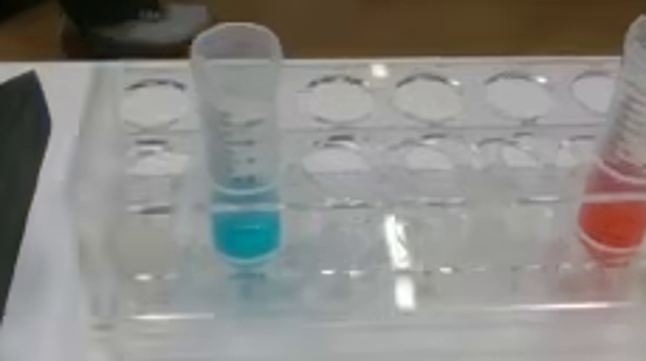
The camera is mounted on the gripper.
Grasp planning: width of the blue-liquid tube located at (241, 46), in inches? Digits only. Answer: 1
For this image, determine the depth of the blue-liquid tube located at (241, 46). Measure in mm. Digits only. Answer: 310
